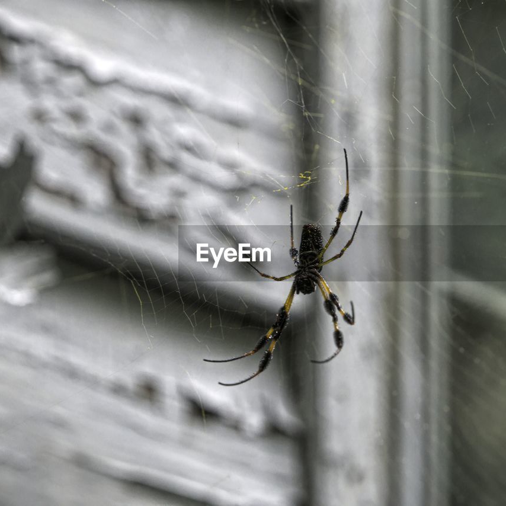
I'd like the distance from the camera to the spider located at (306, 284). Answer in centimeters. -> Maybe 21.0cm.
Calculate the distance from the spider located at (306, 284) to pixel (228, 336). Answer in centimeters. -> ~4.2cm
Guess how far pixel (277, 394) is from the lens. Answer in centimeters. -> The camera is 24.2cm from pixel (277, 394).
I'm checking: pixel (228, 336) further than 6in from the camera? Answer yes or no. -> yes
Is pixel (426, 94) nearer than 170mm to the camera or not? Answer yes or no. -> no
